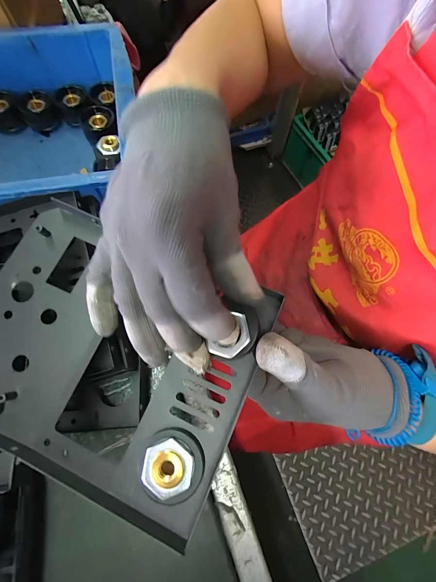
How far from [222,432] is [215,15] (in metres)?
0.33

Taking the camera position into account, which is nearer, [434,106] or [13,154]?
[434,106]

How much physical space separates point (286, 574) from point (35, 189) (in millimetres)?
1299

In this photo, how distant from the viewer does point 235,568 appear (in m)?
0.21

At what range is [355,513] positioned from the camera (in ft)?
2.78

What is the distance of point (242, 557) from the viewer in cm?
21.2

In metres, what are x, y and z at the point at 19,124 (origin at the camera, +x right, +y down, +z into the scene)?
(-0.231, -0.194, 0.324)

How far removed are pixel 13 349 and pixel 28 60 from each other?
0.31 meters

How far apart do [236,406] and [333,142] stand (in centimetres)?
117.9

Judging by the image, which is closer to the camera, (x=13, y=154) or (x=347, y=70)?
(x=347, y=70)

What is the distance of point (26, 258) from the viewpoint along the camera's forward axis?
20.2 cm

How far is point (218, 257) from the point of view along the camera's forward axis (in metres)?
0.16

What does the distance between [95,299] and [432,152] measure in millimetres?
234

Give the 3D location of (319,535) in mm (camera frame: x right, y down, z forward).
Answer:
(300, 720, 824)

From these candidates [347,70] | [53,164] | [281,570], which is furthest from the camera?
[281,570]

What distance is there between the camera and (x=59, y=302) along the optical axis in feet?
0.64

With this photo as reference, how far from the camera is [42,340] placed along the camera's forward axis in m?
0.19

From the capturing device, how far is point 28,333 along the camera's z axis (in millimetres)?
189

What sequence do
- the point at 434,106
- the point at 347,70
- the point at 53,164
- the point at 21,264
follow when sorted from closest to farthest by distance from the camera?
1. the point at 434,106
2. the point at 21,264
3. the point at 347,70
4. the point at 53,164

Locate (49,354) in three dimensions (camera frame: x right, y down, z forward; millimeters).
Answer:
(-114, 43, 188)

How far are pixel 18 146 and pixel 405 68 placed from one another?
0.38 metres

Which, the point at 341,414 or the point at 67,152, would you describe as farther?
the point at 67,152

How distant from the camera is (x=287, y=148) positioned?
1.14 meters
